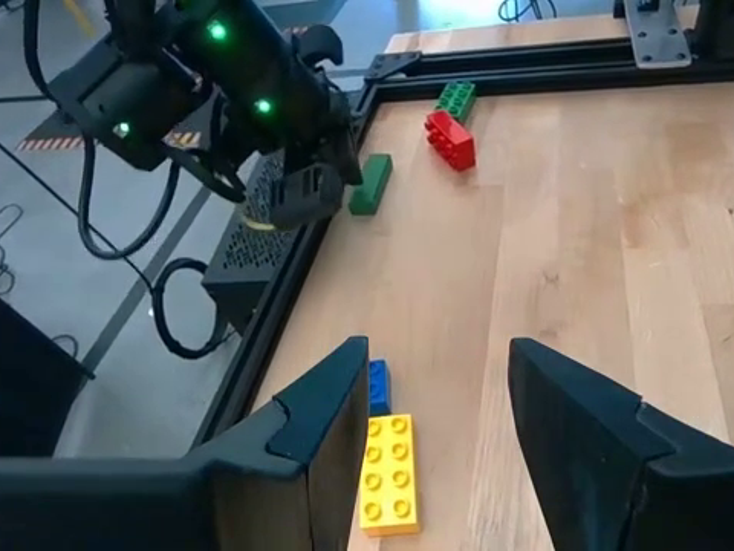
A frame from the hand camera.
1. How far is the spot at (623, 328) from me, looking through this camera, in centimeters? Answer in JSON.
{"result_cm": 32.5}
2. Let me know whether the spot at (237, 52) is farther from the camera than 18 cm. Answer in JSON.
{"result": true}
3. The spot at (604, 349) is how far from the camera, in centimeters? Answer in JSON.
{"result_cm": 31.7}
4. Next, the distance between the spot at (401, 478) and the spot at (237, 52). (in centimeters) Answer in JSON.
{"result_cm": 27.7}
5. Seen from the camera, which is farther off, the spot at (149, 365) or the spot at (401, 478)? Answer in JSON.
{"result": "spot at (149, 365)"}
6. Could you check which is nearer to the camera, the spot at (597, 29) or the spot at (302, 124)? Answer in JSON.
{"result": "spot at (302, 124)"}
7. If you stretched a string from the spot at (604, 349) straight to the spot at (623, 328), how long would it be, in centimeters? Answer in JSON.
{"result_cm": 2.3}
